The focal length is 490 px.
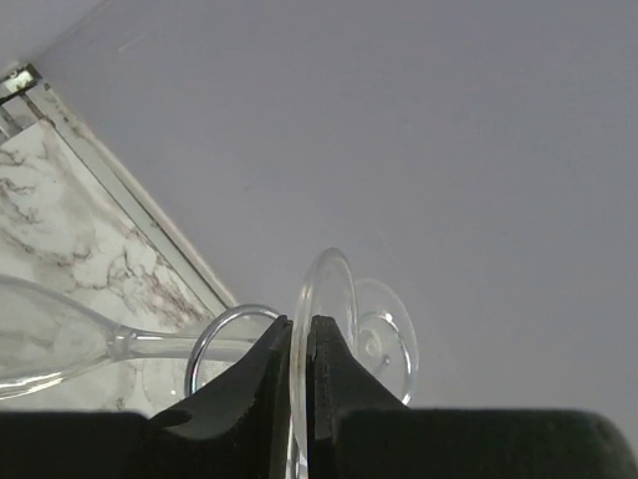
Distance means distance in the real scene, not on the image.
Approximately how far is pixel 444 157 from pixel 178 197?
304 mm

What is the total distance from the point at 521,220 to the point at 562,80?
0.417 ft

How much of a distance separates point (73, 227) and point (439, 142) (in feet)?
1.171

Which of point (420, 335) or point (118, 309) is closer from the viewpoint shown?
point (118, 309)

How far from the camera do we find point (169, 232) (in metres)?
0.580

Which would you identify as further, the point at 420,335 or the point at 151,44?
the point at 420,335

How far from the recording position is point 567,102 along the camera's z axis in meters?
0.360

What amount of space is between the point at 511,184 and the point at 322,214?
187 mm

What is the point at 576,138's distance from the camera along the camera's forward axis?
374 mm

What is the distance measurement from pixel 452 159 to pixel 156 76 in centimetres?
28.5

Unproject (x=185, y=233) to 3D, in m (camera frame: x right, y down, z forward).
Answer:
(-0.161, -0.007, 0.595)

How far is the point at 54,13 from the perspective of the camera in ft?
1.299

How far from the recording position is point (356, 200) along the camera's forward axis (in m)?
0.482

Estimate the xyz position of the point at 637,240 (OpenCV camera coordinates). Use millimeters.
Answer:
(270, 1, 406)

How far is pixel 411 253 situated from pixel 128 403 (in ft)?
1.066

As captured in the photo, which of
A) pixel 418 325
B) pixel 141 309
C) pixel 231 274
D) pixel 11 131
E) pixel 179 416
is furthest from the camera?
pixel 231 274

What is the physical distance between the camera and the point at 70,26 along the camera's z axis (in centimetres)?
45.3

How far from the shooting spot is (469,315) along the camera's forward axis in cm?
52.5

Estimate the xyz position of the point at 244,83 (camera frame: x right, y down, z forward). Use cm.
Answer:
(-6.6, -13.8, 44.3)

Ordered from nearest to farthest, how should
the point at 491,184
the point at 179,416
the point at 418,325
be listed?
the point at 179,416, the point at 491,184, the point at 418,325

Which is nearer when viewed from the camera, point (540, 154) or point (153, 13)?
point (540, 154)

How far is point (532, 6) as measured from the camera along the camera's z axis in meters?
0.331

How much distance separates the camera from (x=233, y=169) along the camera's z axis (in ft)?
1.675
